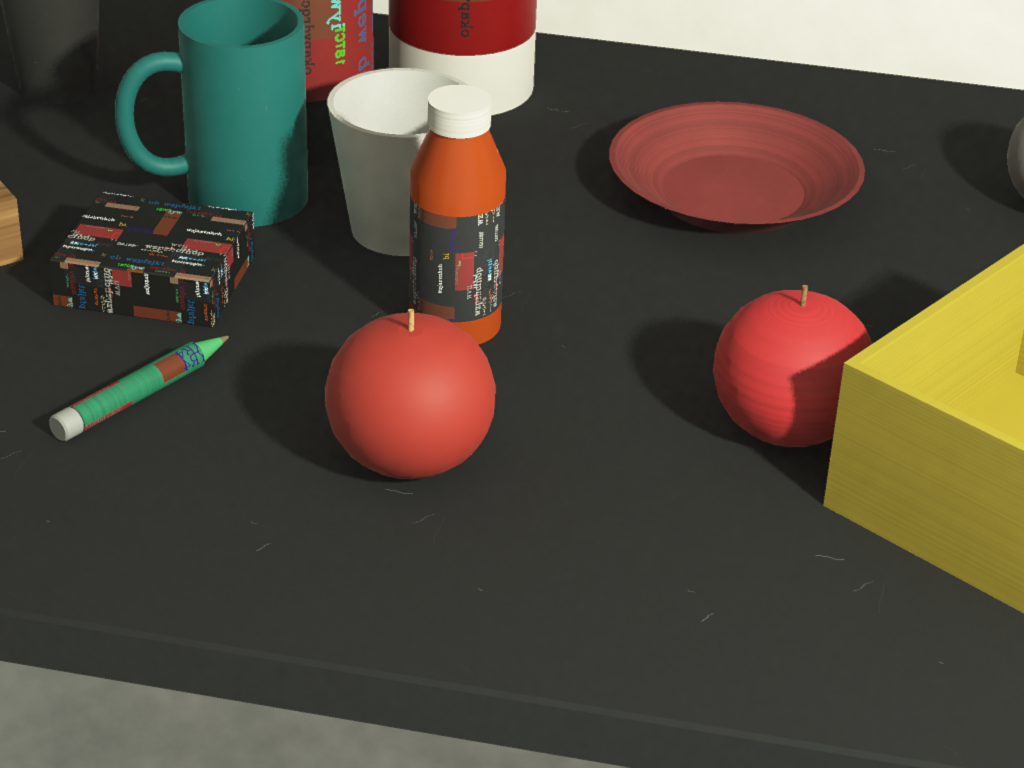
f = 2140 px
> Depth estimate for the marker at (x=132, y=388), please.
About 100.2 centimetres
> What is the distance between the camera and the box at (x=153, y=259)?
About 106.7 centimetres
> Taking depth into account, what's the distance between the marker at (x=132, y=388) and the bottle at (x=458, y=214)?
About 17.4 centimetres
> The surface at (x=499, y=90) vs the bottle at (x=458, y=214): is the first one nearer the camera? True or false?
False
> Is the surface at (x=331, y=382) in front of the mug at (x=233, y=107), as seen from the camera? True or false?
True
